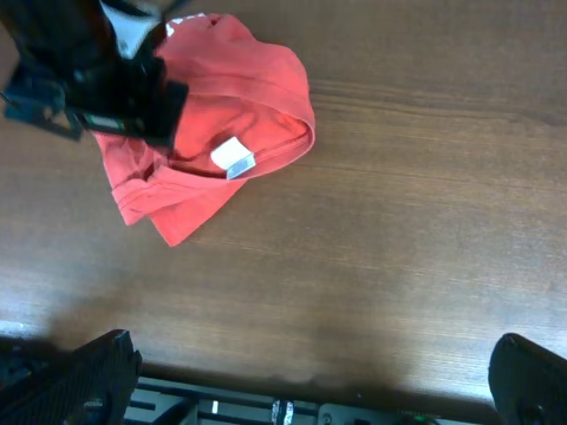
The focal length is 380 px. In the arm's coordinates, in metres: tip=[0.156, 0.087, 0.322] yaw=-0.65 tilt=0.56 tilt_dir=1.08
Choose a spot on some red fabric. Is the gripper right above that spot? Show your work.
Red fabric: pixel (242, 74)
Going straight down, the gripper lands at: (343, 281)
Gap right in the image ≈ -0.098 m
Gap up in the image ≈ 0.207 m
Image right, in the arm's axes = (cos(yaw), sin(yaw)) = (cos(-0.65), sin(-0.65)) = (0.796, -0.605)
Image up, in the arm's axes = (-sin(yaw), cos(yaw)) = (0.605, 0.796)
Move = gap right × image right + gap up × image up = -0.098 × (0.796, -0.605) + 0.207 × (0.605, 0.796) = (0.047, 0.224) m
Target = tip + move = (0.156, 0.087) + (0.047, 0.224) = (0.203, 0.311) m
Length of the move = √(0.047² + 0.224²) = 0.229 m
Lined up (within 0.02 m)? 0.229 ≥ 0.02, so no
